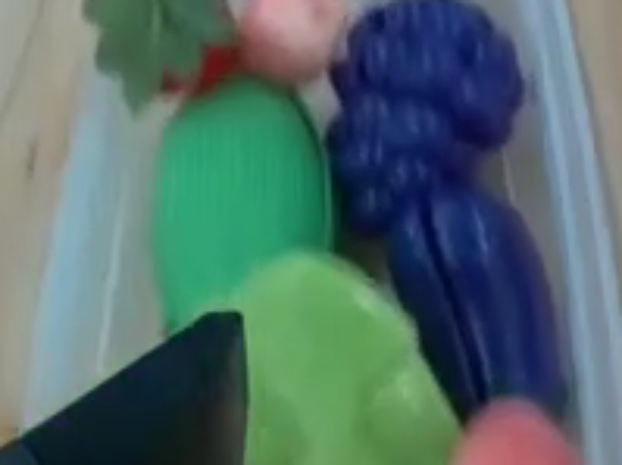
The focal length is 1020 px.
<question>How far away does the tupperware @ [592, 273] sit from the point where this was shot?</question>
<answer>about 7.6 in</answer>
<question>How far away does pixel [454, 185] sit from the point where this was shot?</question>
<answer>about 9.3 in</answer>
<question>How far away does pixel [445, 179] sit from the point where this was shot?</question>
<answer>about 9.4 in</answer>
<question>How far away does pixel [245, 7] sit from the point where this was shot?</question>
<answer>about 10.1 in</answer>
<question>How far away does pixel [185, 4] sit from the point where this was shot?</question>
<answer>about 9.7 in</answer>
<question>How far away does pixel [598, 51] sit from the point where this was shot?</question>
<answer>about 11.2 in</answer>
<question>Depth of pixel [532, 213] from the viewer?</question>
<answer>about 10.4 in</answer>
